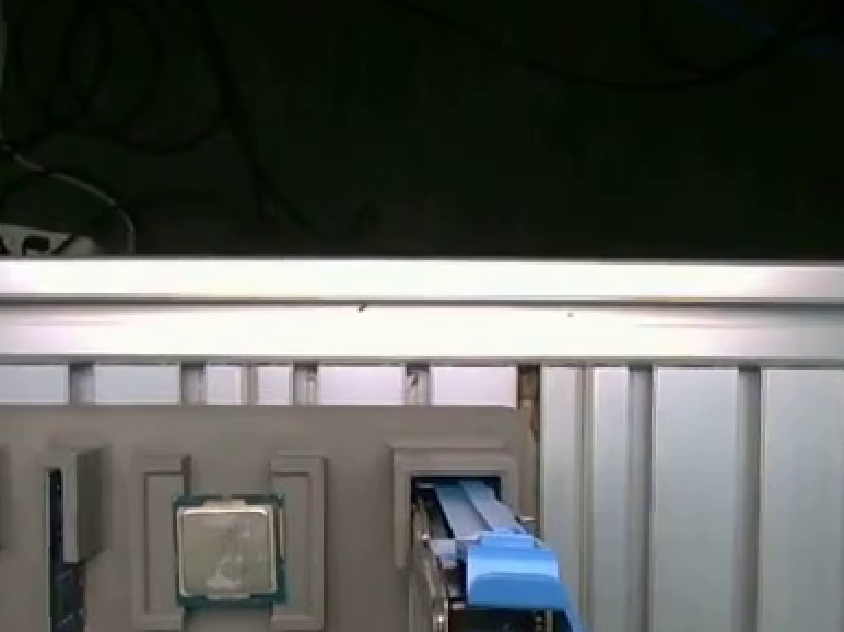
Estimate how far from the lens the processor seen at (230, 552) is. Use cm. 28.8 cm
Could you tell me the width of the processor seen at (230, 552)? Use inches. 1.4 in
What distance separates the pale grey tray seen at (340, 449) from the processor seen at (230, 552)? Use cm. 5.0 cm
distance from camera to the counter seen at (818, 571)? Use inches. 12.3 in
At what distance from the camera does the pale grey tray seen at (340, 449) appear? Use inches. 11.8 in
